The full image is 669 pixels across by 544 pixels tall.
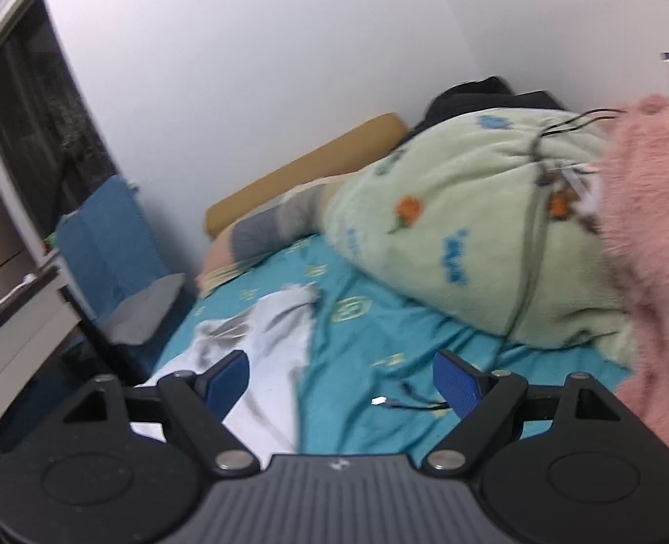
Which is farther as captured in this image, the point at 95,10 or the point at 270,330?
the point at 95,10

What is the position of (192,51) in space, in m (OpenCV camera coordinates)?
(-0.573, -0.881, 1.172)

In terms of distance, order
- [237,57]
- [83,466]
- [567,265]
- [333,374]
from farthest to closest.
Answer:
[237,57] → [333,374] → [567,265] → [83,466]

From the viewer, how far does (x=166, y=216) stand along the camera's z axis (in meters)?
1.490

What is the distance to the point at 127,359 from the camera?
1062 millimetres

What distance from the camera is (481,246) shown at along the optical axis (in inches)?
14.06

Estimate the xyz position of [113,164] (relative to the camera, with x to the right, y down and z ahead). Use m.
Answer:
(-1.028, -0.498, 1.399)

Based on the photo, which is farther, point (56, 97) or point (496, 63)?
point (56, 97)

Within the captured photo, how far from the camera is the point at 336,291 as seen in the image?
69.5cm

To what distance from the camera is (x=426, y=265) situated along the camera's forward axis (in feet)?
1.411

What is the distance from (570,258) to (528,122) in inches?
9.66

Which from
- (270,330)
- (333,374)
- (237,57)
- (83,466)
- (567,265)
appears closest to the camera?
(83,466)

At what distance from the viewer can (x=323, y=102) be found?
1.250m

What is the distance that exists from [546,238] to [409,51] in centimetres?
115.0

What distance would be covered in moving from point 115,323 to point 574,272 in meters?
1.348

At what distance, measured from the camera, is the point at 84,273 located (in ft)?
4.932

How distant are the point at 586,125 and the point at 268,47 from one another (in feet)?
3.862

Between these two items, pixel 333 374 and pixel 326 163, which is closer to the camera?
pixel 333 374

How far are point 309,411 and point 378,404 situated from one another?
0.091m

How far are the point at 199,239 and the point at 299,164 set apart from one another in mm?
584

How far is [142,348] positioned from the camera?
3.594ft

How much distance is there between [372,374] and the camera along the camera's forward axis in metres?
0.452

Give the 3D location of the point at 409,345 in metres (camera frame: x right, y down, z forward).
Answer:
(0.104, 0.103, 0.489)
